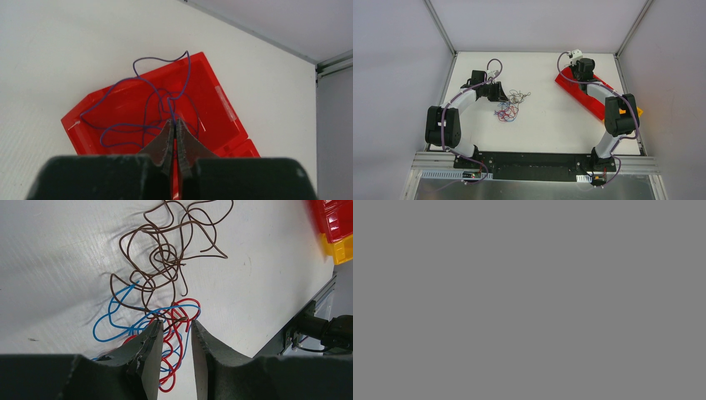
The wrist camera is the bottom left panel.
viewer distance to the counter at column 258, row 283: 354 millimetres
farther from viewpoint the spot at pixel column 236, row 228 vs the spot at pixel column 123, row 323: The spot at pixel column 236, row 228
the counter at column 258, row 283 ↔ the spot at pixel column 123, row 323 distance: 271 millimetres
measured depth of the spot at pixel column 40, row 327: 159 millimetres
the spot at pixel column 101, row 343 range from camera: 196 millimetres
